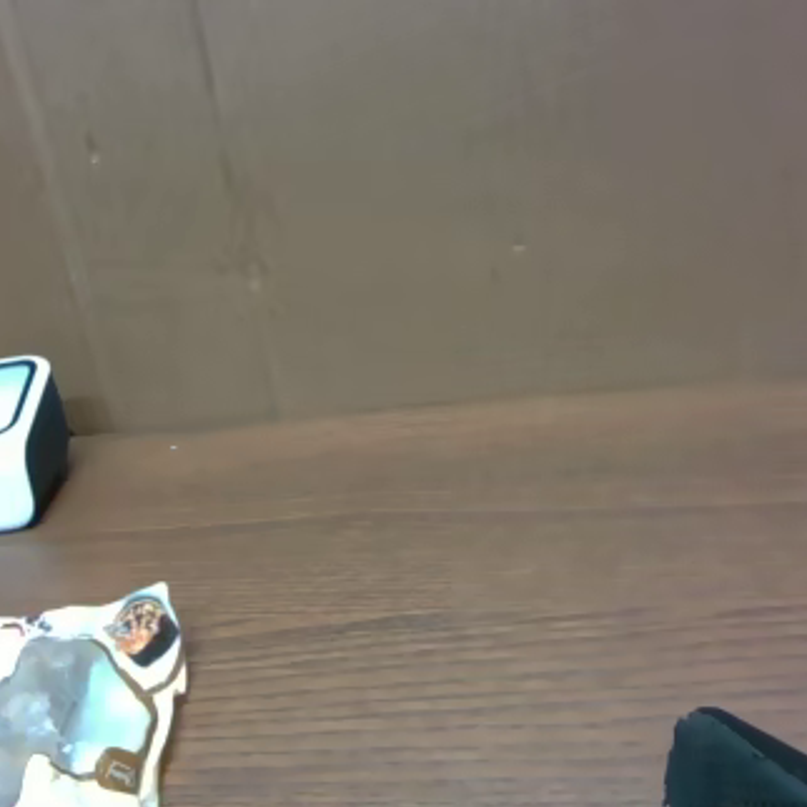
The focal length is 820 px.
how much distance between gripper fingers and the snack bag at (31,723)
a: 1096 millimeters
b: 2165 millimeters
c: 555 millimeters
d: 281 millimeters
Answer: d
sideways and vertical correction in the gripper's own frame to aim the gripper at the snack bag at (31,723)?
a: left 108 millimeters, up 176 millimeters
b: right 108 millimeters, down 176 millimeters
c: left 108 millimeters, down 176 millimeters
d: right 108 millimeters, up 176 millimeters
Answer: c
